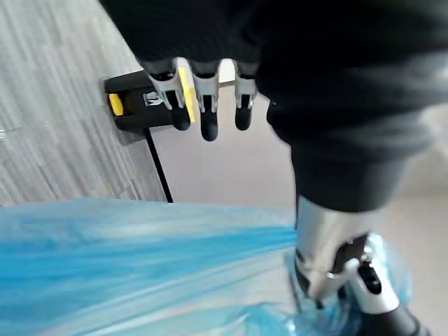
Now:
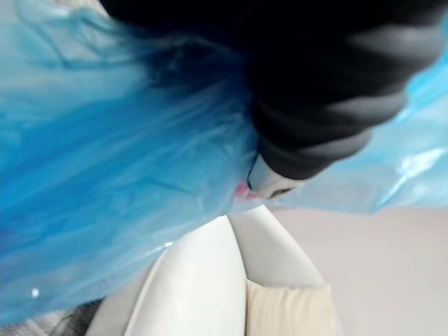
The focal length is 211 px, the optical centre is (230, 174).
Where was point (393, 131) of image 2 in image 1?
[234, 226]
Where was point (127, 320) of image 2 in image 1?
out of view
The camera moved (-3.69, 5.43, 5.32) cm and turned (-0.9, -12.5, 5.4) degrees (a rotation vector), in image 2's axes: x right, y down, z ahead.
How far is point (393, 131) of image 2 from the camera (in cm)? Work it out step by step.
Match in image 1: (234, 226)
Lens distortion: small
Corrected for the turn = (234, 226) rotated by (0.9, 12.5, -5.4) degrees = (286, 221)
Shift in x = 286 - 393 = -107 px
Pixels from centre = 286 - 230 = 56 px
Depth = (focal length * move right - pixels from centre * move ahead) / shift = (211 * (-3.69) - 56 * 5.32) / (-107) = (-778.59 - 297.92) / (-107) = -1076.51 / (-107) = 10.1 cm
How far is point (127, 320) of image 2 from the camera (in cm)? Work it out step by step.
Match in image 1: out of view, so can't triangulate
Depth ~ 41.3 cm
